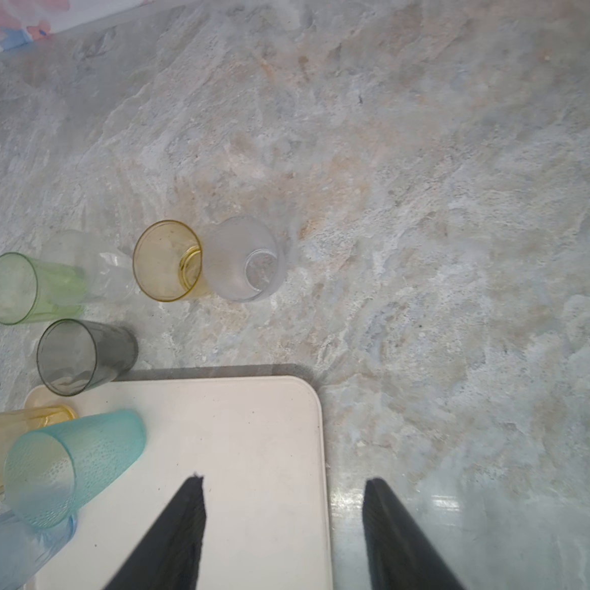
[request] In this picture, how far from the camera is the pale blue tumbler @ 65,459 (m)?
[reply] 0.30
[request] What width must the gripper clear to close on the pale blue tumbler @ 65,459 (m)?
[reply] 0.08
